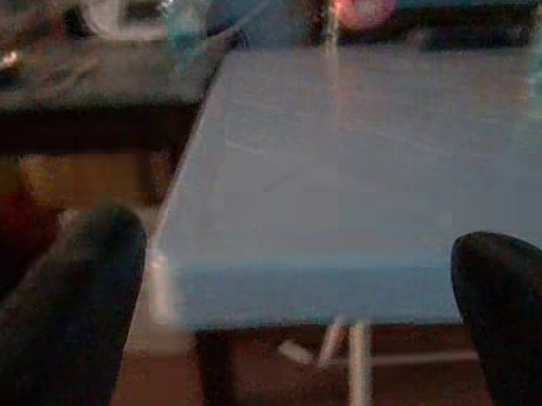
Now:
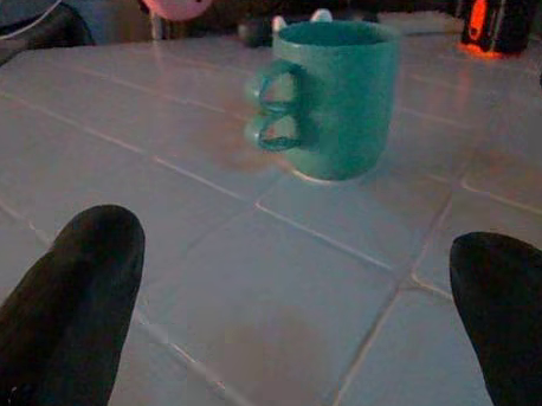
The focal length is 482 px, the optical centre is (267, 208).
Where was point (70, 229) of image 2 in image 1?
on the gripper
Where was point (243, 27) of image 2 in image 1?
[421, 34]
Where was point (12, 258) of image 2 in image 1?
[392, 155]
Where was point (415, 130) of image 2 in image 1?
out of view
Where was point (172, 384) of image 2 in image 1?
out of view
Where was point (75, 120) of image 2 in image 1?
[335, 92]
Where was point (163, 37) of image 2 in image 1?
[339, 45]
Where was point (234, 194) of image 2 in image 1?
[514, 130]
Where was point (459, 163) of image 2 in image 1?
out of view
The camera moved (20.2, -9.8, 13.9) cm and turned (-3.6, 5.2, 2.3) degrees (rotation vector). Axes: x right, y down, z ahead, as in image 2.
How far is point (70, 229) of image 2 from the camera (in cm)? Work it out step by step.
In image 1: it moves with the camera, so can't triangulate
Depth by eye ≈ 8.8 cm
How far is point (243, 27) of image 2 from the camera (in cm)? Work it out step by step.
In image 1: (421, 34)
Lens distortion: small
With the camera's turn undone = (421, 34) rotated by (3.6, -5.2, -2.3) degrees = (370, -2)
Shift in x = 370 - 243 = 127 px
Pixels from centre = 370 - 267 = 103 px
Depth = (focal length * move right - pixels from centre * move ahead) / shift = (482 * 20.2 - 103 * 13.9) / 127 = (9736.4 - 1431.7) / 127 = 8304.7 / 127 = 65.4 cm
